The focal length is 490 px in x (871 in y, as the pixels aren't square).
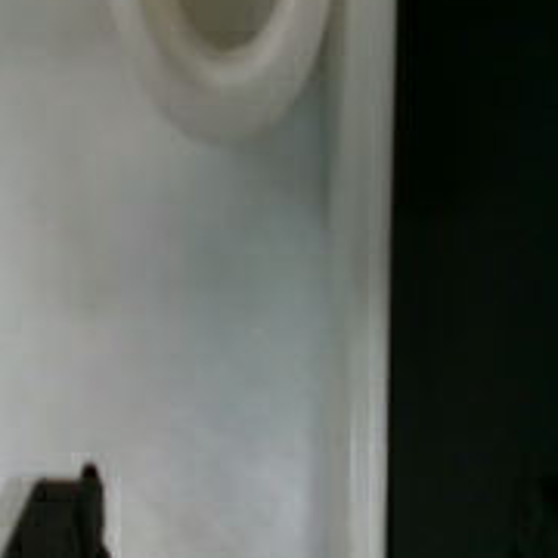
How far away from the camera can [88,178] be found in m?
0.108

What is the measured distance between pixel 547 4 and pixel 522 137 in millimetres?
17

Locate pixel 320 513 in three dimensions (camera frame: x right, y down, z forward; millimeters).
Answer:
(11, 34, 129)

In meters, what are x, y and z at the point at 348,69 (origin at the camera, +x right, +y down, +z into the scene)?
(0.015, -0.026, 0.106)

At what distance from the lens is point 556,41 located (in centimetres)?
11.1

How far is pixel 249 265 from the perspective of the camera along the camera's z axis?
115mm

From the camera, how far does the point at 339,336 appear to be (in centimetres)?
12.0

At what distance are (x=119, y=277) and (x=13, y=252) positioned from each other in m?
0.023

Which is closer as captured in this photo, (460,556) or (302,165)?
(302,165)

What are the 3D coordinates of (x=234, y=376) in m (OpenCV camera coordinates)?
(-0.011, 0.013, 0.120)

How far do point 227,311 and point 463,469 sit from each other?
0.067 metres

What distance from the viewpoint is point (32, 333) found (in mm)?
114

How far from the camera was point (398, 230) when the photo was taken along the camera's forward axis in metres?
0.117

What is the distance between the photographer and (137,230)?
111 mm

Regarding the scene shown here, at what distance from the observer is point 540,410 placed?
5.13 inches

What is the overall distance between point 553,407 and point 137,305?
107 millimetres

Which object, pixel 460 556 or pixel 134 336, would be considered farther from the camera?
pixel 460 556

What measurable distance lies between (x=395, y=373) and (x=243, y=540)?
0.046 m

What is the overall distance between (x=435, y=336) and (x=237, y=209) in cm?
5.3

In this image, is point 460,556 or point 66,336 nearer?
point 66,336

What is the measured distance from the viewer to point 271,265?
115mm
